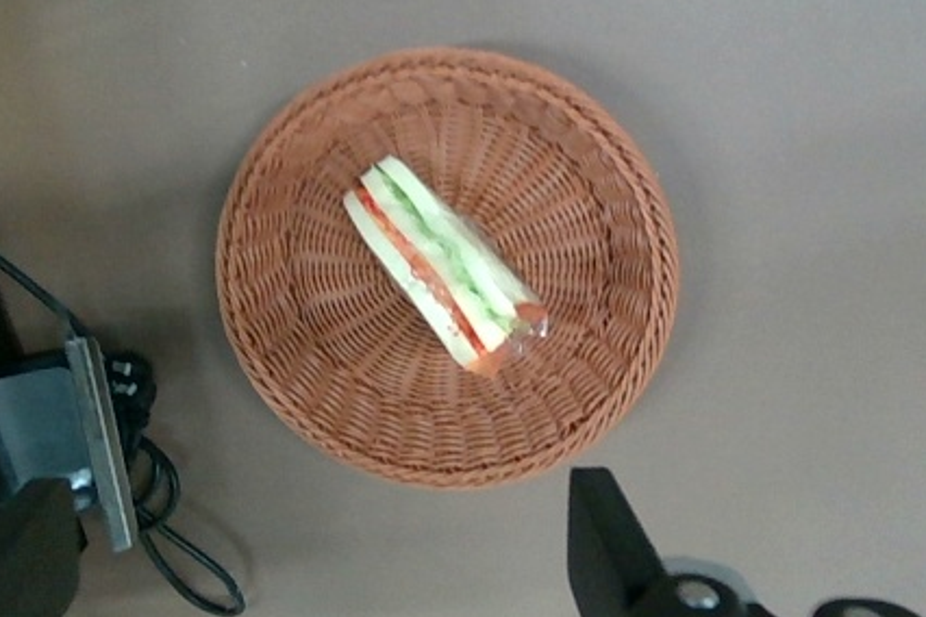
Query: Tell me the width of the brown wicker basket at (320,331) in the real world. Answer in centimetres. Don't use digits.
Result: twenty-nine centimetres
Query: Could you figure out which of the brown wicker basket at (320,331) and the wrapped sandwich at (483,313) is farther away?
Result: the brown wicker basket
